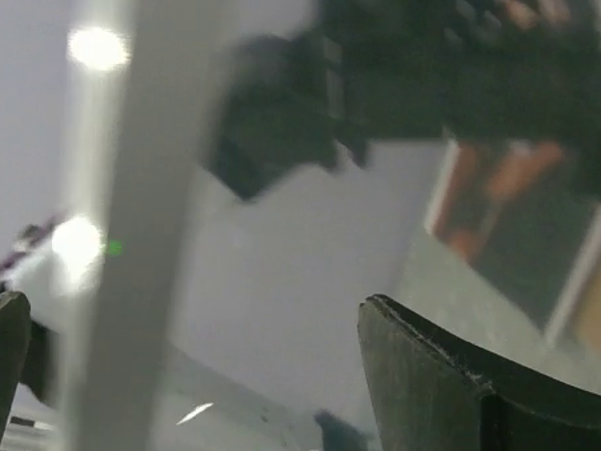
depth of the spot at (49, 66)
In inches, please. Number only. 27.2
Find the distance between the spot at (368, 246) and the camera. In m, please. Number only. 0.802
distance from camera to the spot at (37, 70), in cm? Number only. 69.2
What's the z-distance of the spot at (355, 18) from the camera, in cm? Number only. 28.3
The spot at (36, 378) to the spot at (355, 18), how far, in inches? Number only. 12.9
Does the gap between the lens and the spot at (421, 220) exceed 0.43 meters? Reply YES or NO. YES
